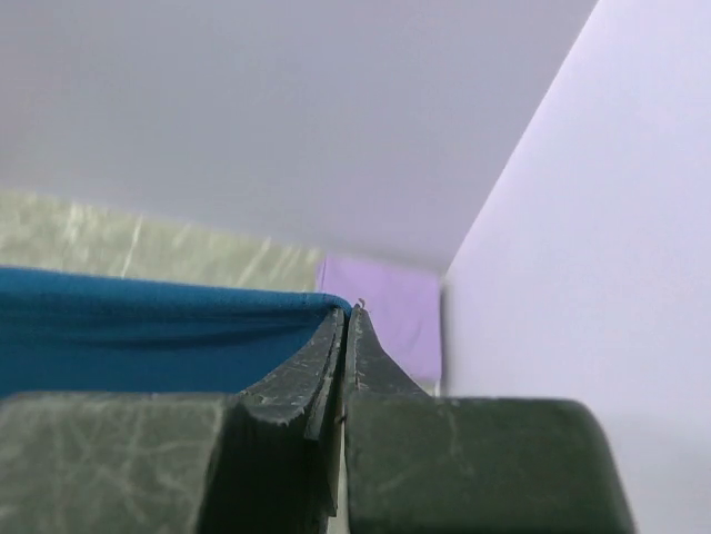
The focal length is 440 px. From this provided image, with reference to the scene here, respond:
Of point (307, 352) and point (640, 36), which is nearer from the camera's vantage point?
point (307, 352)

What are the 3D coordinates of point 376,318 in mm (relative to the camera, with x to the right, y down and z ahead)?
(21, 94, 761)

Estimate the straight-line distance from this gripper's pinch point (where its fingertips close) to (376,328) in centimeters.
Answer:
60.5

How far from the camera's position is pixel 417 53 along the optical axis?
1.924 feet

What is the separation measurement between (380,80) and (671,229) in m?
0.420

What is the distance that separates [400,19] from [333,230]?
0.387m

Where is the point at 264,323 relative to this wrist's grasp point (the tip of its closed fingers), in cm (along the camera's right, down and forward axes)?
(-3.3, 0.4, 2.0)

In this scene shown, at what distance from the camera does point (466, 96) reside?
2.052 feet

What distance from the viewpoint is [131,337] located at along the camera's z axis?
0.650ft

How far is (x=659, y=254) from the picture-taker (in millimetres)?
355

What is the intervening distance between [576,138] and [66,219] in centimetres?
83.6

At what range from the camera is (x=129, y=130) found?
693 millimetres

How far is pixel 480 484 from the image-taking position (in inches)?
1.17

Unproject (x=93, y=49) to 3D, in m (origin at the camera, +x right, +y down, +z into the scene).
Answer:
(-0.377, -0.299, 0.601)

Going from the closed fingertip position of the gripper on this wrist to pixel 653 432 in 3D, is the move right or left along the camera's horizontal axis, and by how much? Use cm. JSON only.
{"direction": "right", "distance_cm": 22.5}

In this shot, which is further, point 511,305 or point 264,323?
point 511,305

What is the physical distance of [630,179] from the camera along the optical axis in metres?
0.405

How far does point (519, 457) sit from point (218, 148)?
0.752 metres

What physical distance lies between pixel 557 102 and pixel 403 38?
0.220 m

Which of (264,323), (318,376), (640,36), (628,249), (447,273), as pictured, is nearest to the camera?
(318,376)

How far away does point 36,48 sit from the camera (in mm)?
605

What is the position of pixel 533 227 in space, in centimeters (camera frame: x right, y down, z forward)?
(22.2, -4.9, 57.0)

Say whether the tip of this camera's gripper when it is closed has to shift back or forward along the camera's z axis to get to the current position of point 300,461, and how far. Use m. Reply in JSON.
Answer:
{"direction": "back", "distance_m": 0.099}

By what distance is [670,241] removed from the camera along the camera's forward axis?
34.5 cm

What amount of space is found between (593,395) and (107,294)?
1.311 ft

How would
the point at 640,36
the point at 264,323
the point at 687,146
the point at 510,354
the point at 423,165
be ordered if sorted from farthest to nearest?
the point at 423,165 → the point at 510,354 → the point at 640,36 → the point at 687,146 → the point at 264,323
